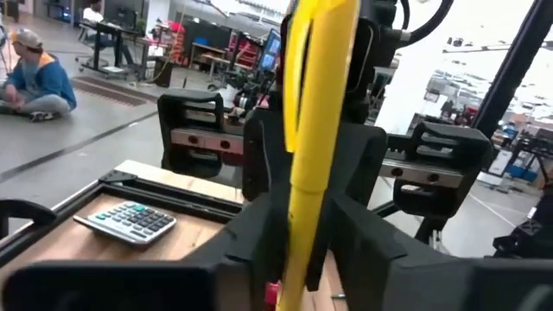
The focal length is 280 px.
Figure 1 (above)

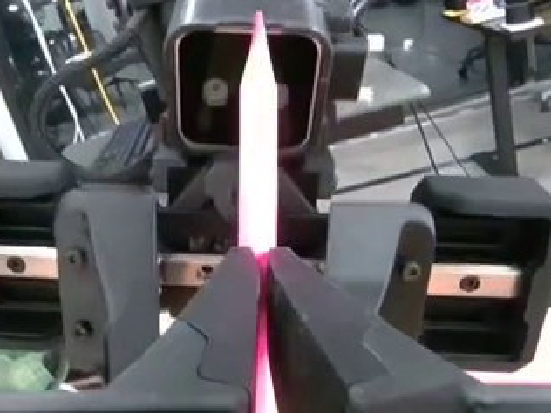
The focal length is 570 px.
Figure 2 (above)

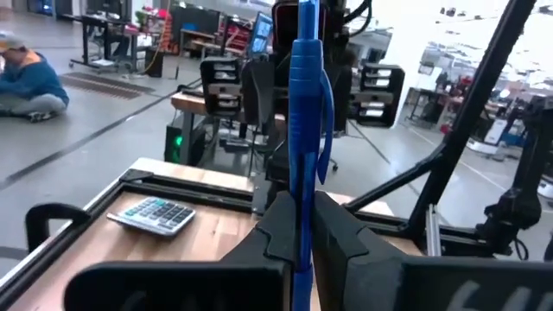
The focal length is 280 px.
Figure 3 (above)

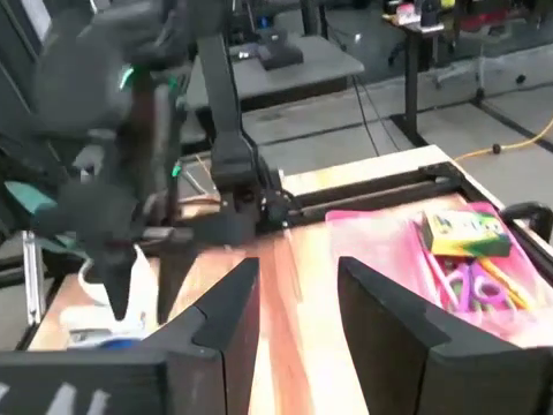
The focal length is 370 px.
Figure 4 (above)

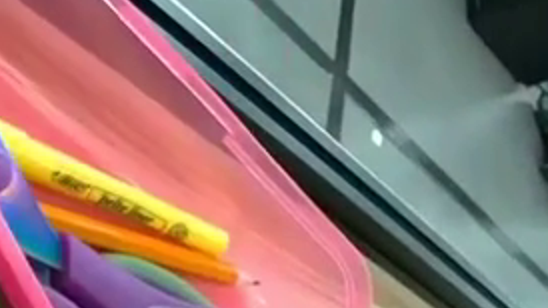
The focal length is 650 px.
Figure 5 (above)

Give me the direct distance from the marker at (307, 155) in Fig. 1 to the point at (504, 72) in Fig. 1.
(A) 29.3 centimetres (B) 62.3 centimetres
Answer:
B
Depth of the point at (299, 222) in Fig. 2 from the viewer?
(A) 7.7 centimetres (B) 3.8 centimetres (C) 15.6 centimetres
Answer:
C
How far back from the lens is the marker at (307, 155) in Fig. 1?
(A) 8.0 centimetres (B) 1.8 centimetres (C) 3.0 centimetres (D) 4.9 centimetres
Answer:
A
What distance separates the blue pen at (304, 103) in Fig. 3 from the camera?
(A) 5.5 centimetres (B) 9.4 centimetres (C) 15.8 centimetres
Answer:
B
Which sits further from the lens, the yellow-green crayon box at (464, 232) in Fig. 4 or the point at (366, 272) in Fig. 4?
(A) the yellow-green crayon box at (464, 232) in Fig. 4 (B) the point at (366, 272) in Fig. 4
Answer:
A
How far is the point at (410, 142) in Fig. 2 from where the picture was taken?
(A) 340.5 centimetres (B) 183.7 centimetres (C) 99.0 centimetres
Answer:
A
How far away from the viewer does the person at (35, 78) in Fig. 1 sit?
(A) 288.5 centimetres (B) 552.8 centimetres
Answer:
A
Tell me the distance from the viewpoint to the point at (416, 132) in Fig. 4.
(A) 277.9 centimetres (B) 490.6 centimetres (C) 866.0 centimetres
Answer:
A
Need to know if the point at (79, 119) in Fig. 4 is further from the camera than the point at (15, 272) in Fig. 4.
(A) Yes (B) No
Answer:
B
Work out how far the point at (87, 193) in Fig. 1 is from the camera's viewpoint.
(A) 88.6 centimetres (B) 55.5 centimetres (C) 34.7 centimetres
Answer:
B
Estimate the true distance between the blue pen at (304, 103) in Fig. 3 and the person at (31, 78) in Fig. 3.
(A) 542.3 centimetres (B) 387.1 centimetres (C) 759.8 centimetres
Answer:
B
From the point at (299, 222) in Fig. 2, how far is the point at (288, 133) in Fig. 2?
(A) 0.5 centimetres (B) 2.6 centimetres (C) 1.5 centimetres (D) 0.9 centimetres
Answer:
B
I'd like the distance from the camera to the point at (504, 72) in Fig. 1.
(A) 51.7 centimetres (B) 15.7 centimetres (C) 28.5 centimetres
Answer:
A
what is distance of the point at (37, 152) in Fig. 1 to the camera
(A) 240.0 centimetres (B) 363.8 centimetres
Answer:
A
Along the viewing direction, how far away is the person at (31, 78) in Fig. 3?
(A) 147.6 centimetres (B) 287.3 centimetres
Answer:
B
